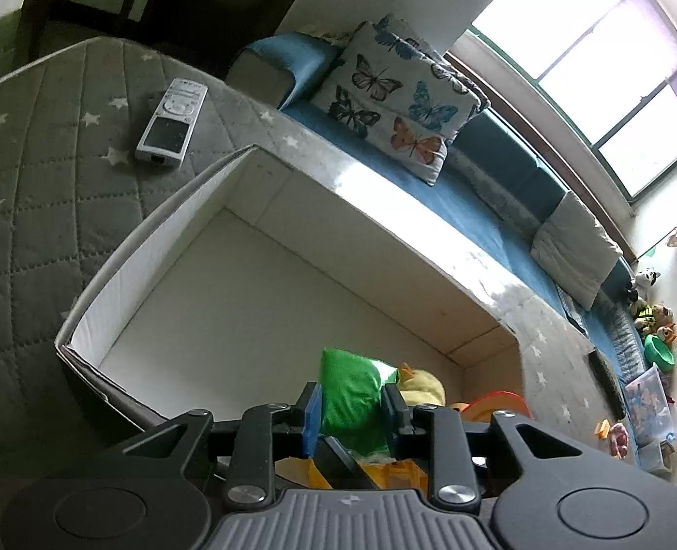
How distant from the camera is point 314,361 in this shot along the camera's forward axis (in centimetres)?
24.0

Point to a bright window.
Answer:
(606, 56)

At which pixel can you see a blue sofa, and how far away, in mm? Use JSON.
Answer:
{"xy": [495, 206], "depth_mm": 1726}

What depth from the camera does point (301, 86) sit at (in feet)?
3.600

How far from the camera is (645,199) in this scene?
210.8 centimetres

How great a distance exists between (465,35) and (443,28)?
0.576 m

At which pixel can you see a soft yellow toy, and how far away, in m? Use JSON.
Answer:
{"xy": [422, 380], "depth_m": 0.221}

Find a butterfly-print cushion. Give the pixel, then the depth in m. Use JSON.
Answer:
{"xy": [398, 105], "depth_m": 1.317}

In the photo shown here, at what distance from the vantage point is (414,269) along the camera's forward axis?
270 mm

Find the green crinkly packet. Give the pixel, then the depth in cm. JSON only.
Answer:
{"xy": [352, 400], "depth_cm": 13.2}

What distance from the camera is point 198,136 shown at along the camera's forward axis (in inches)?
12.73

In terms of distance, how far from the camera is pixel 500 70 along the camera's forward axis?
186.1 cm

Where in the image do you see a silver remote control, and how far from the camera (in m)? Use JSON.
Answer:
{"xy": [172, 122], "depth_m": 0.293}

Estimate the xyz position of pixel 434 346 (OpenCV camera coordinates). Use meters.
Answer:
(0.087, 0.064, 0.315)

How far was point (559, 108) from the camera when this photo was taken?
202.1cm

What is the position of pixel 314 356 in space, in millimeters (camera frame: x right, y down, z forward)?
(-16, 56, 243)

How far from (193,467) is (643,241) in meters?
3.045

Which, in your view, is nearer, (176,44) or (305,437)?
(305,437)

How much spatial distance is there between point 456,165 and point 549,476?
178.3 centimetres

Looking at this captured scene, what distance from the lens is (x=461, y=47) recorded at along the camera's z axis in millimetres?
1826

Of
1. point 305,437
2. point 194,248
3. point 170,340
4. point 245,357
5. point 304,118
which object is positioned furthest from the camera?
point 304,118

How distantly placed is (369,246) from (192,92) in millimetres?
268
